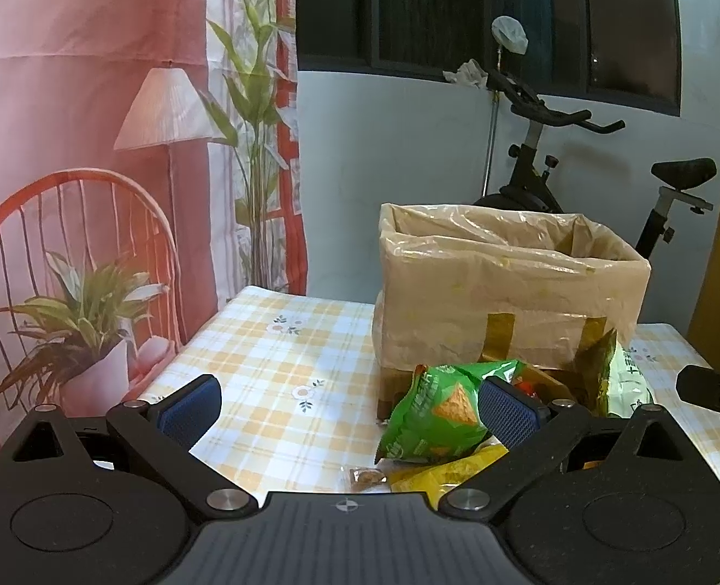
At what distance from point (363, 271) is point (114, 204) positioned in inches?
47.91

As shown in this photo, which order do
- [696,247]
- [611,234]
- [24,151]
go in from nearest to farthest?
[24,151], [611,234], [696,247]

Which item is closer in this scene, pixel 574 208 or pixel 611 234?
pixel 611 234

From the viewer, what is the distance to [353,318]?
2.328 feet

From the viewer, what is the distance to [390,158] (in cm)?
152.7

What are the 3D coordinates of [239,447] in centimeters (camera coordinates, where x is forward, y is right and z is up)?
(42.7, -13.5, -17.7)

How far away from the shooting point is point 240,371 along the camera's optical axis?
559 mm

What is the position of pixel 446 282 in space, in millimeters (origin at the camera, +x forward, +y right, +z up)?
(386, 83, 9)

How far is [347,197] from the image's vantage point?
1.47m

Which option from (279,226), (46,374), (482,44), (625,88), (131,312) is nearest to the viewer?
(46,374)

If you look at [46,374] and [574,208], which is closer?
[46,374]

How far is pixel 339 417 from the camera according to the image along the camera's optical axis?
48.5 centimetres

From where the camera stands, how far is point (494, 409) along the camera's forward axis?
0.12 m

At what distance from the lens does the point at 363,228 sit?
1559mm

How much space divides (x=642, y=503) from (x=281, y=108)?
3.233ft

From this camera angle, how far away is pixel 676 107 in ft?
3.54

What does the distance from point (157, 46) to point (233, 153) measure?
290 millimetres

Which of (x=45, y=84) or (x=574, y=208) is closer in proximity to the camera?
(x=45, y=84)

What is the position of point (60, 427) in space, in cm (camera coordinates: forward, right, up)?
(7.1, -6.8, -3.1)

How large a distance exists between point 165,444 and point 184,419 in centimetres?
3.4

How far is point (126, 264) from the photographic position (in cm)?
50.4

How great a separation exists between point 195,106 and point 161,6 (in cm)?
18.6

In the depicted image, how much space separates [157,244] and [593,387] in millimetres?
614
